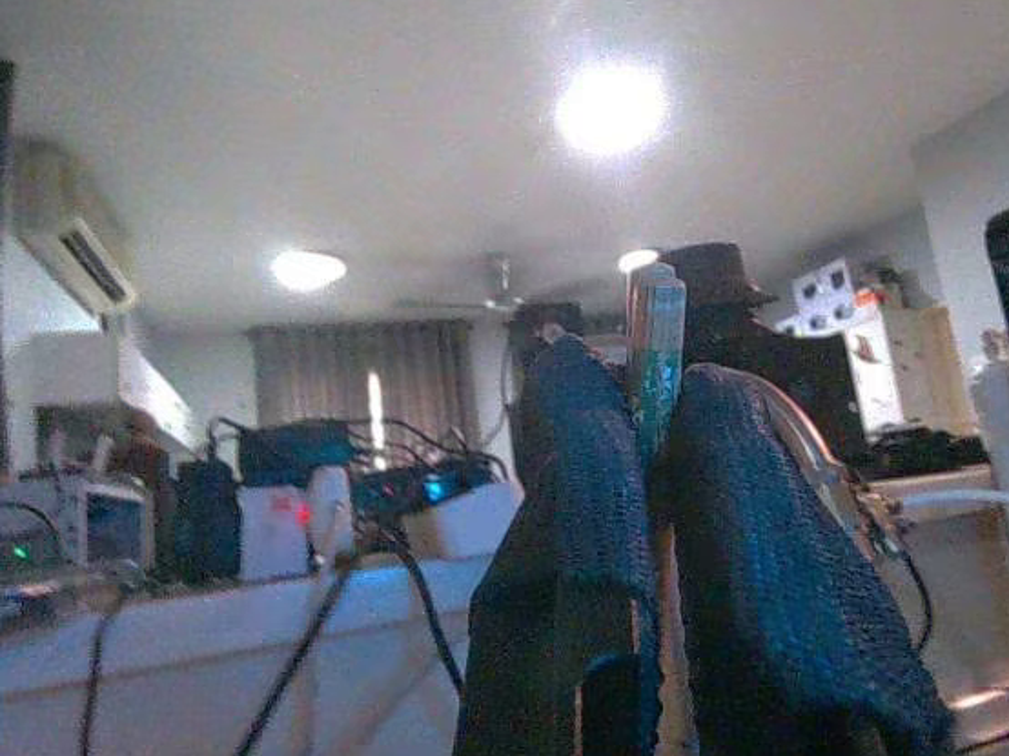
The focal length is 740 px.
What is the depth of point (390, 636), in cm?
47.5
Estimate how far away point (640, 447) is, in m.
0.09
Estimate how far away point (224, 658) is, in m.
0.44
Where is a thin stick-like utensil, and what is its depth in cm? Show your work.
Pixel: (656, 339)
Opposite edges: (656, 263), (656, 454)
Apparent size = 454 − 263 = 191 px
Physical size ≈ 2.3 cm
Depth = focal length × physical size ÷ apparent size = 740 × 2.3 ÷ 191 = 8.9 cm
